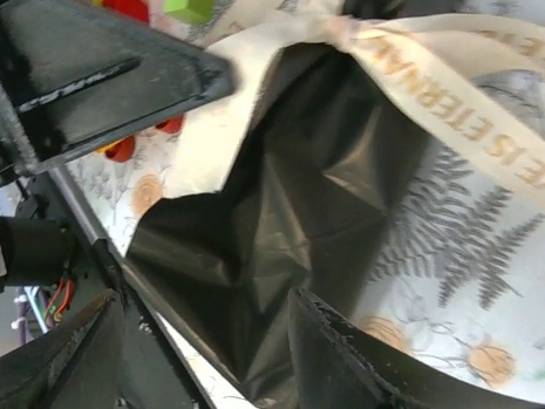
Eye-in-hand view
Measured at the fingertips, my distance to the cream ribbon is 133 mm.
